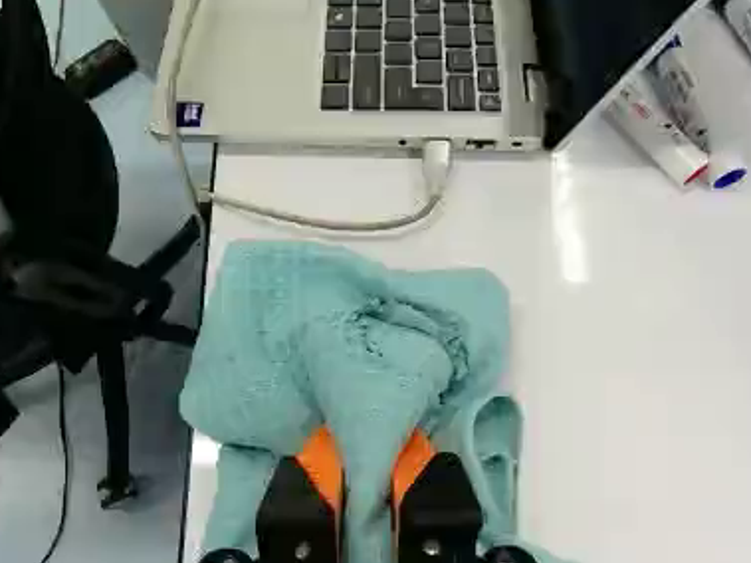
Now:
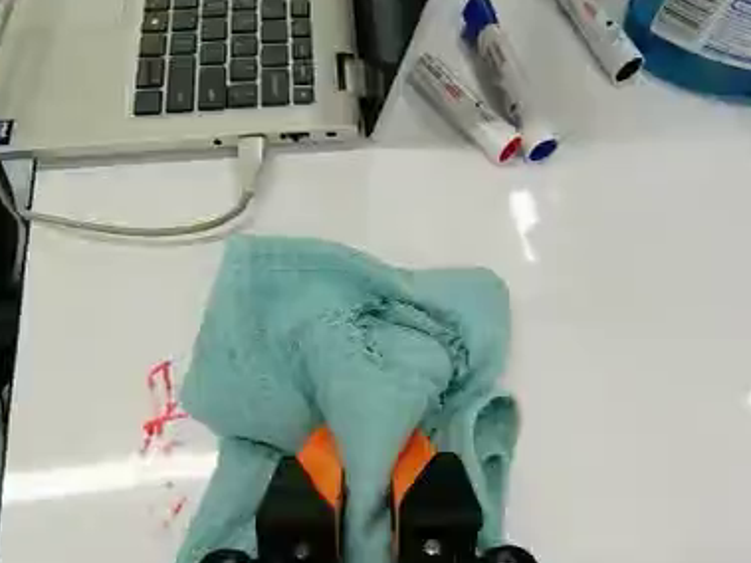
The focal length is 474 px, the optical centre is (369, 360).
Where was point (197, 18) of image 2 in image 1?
[381, 17]
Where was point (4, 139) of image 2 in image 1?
[195, 122]
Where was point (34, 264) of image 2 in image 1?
[214, 247]
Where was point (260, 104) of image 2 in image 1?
[447, 108]
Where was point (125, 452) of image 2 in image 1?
hidden
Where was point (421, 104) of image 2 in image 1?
[602, 120]
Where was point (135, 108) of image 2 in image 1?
[323, 101]
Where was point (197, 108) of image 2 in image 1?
[384, 107]
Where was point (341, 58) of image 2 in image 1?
[526, 69]
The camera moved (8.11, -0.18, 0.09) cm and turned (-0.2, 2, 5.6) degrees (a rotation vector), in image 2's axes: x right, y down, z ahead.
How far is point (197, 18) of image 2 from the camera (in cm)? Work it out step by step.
In image 1: (381, 17)
Lens distortion: small
With the camera's turn undone = (381, 17) rotated by (0.2, -2, -5.6) degrees = (331, 15)
Disparity in x = 331 - 197 = 134 px
Pixels from centre = 331 - 369 = -38 px
Depth = (focal length * move right - pixels from centre * move ahead) / disparity = (474 * 8.11 - (-38) * 0.09) / 134 = (3844.14 - (-3.42)) / 134 = 3847.56 / 134 = 28.7 cm
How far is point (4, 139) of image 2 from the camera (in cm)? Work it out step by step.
In image 1: (195, 122)
Lens distortion: small
With the camera's turn undone = (195, 122) rotated by (0.2, -2, -5.6) degrees = (153, 136)
Disparity in x = 153 - 4 = 149 px
Pixels from centre = 153 - 369 = -216 px
Depth = (focal length * move right - pixels from centre * move ahead) / disparity = (474 * 8.11 - (-216) * 0.09) / 149 = (3844.14 - (-19.44)) / 149 = 3863.58 / 149 = 25.9 cm
